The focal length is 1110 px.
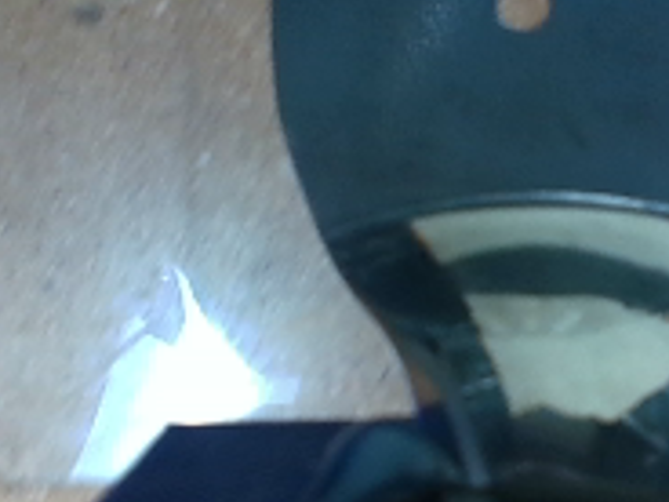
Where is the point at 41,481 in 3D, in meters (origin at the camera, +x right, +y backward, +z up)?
(-0.061, -0.238, -0.048)

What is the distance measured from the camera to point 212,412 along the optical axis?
232 mm

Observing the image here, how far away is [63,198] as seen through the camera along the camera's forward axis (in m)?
0.24

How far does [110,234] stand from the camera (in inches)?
9.25

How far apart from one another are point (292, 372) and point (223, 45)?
0.07m

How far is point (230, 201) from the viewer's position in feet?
0.76

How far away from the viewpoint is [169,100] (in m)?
0.23

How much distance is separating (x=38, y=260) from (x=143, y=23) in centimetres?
5.5

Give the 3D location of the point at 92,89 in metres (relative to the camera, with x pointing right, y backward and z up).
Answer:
(-0.051, -0.236, 0.035)

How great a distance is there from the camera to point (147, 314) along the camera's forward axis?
234mm

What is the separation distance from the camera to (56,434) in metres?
0.24

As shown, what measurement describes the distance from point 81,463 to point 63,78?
3.19 inches

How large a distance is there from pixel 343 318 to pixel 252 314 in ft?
0.06

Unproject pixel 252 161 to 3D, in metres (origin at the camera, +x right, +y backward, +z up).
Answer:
(-0.017, -0.229, 0.019)

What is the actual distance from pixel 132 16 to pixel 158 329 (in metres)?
0.07

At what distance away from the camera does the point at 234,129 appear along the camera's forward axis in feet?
0.75

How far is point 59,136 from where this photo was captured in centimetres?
23.7
